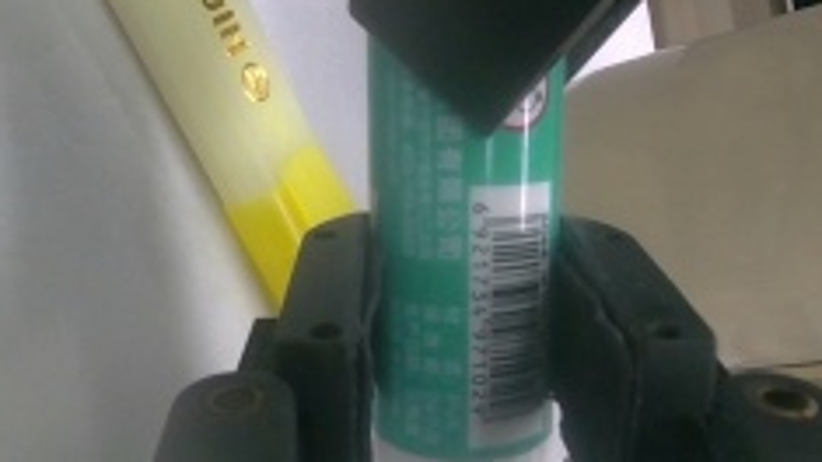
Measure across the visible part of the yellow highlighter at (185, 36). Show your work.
Actual size ≈ 2.2 cm
Opposite edges: (142, 60), (246, 3)
Size in pixels = √((246 − 142)² + (60 − 3)²) = 119 px
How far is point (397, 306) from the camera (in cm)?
9.1
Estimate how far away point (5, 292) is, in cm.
10.8
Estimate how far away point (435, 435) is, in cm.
9.2
